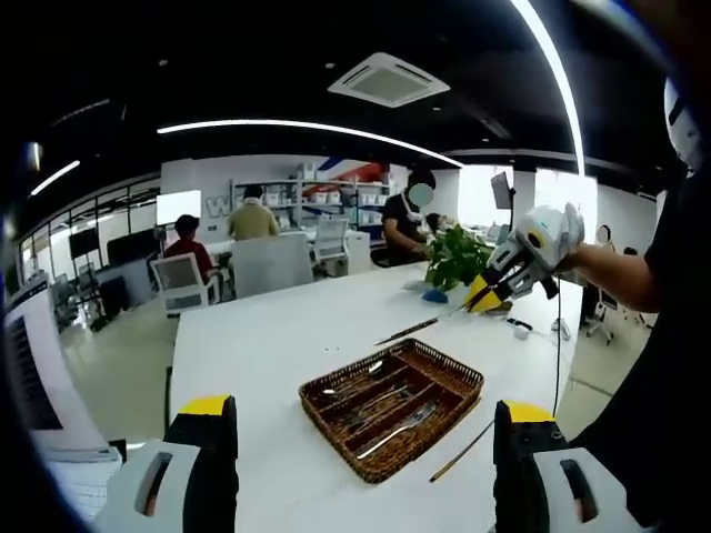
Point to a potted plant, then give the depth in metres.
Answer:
(456, 254), 0.862 metres

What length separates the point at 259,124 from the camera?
3326mm

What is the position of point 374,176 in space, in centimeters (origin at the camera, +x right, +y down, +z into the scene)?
(14.9, -323.8, 612.4)

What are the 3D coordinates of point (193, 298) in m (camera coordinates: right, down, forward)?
(-1.537, 0.070, 1.637)

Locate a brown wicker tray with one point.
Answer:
[456, 383]

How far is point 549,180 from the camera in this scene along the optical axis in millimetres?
3728

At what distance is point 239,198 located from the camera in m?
4.449

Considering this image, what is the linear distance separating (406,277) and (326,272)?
7.764 feet

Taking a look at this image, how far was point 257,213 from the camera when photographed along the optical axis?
2.075 m

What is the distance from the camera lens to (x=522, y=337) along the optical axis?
2.313ft

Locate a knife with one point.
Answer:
[417,328]

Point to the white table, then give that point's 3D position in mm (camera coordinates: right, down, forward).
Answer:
[257,332], at (-393, 149, 747)

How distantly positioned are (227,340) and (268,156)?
5.420 m

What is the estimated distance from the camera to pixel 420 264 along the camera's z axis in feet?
5.438

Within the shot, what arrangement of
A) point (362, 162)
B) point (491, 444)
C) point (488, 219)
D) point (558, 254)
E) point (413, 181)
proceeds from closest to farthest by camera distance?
1. point (558, 254)
2. point (491, 444)
3. point (413, 181)
4. point (488, 219)
5. point (362, 162)

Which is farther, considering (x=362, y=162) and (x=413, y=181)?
(x=362, y=162)

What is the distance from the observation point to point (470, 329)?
2.596 ft

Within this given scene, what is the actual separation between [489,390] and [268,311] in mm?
847

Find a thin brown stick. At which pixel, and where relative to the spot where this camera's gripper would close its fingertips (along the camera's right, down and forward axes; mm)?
(462, 449), offset (181, 255, 226)

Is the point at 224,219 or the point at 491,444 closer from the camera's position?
the point at 491,444

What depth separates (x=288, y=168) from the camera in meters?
4.864

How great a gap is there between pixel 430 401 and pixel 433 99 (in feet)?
11.823
